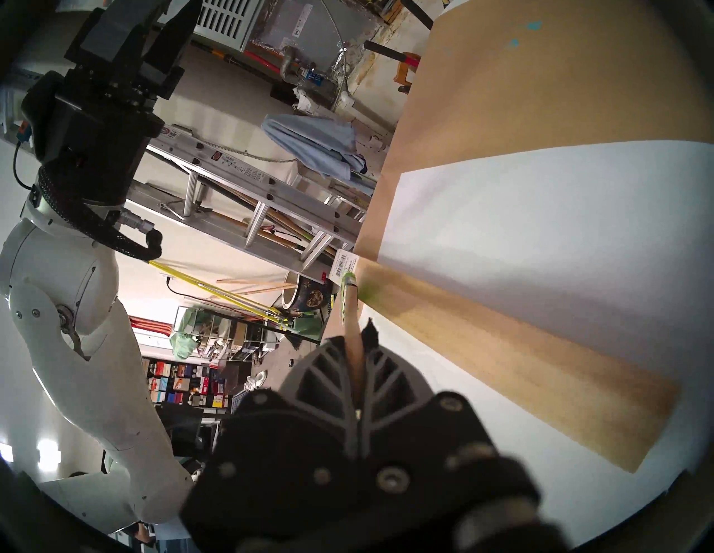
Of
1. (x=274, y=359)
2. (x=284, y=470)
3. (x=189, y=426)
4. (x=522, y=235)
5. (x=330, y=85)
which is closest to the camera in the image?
(x=284, y=470)

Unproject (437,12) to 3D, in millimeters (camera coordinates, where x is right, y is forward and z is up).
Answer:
(314, 854, 966)

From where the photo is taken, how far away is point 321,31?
3.446ft

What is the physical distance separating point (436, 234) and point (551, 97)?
0.410 ft

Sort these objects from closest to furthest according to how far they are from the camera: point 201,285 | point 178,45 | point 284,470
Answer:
point 284,470 → point 178,45 → point 201,285

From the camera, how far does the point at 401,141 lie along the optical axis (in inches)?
11.54

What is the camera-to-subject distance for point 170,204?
1.177 m

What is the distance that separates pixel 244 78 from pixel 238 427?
68.49 inches

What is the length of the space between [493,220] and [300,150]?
38.66 inches

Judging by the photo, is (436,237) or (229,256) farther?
(229,256)

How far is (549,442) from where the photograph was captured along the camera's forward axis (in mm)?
114

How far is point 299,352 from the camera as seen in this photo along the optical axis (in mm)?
2392

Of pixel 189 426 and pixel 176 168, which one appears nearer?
pixel 176 168

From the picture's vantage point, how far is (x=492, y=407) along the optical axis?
14.5cm

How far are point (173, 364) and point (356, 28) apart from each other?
5.026 meters

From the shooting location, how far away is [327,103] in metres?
1.269

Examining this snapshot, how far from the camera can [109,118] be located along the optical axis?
134 millimetres

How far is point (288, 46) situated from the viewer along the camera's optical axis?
3.559ft

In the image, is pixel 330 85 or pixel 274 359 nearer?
pixel 330 85

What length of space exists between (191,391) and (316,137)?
478.8 cm

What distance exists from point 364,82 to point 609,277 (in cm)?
126.6

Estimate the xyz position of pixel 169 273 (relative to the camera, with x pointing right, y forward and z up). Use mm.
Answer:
(-1478, 2047, -36)

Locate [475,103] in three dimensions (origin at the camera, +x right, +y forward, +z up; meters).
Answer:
(0.102, 0.212, 0.139)
